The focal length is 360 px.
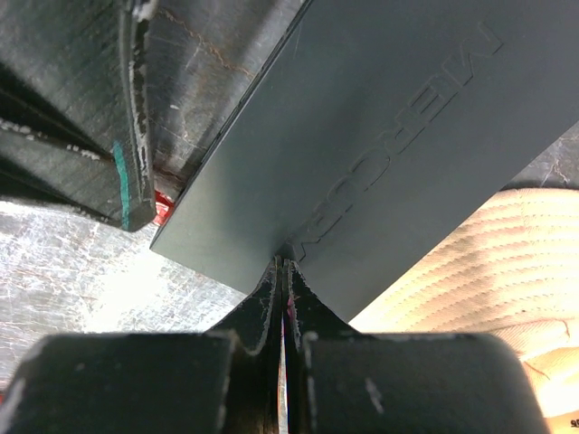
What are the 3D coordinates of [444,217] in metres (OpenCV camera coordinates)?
(0.063, 0.000, 0.142)

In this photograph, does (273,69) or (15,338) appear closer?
(273,69)

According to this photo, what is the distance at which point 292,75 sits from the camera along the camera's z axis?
0.112 meters

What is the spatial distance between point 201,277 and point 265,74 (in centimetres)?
11.3

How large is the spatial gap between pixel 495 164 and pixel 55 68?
13.9 centimetres

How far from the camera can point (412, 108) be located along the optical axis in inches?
4.65

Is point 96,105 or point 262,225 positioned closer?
point 96,105

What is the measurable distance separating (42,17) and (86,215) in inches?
2.42

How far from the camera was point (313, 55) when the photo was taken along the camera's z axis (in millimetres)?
109

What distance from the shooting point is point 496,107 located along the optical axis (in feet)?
0.392

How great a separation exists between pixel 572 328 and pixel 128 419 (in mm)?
177

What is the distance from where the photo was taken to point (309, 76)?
112 millimetres

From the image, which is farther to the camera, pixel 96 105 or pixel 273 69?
pixel 273 69

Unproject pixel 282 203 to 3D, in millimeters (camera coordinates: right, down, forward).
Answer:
(-2, -5, 136)

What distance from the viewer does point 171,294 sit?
0.627 ft

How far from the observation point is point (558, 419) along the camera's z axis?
0.700 ft

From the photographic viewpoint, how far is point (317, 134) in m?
0.122

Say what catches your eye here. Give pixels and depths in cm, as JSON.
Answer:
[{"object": "switch", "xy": [389, 136], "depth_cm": 12.3}]
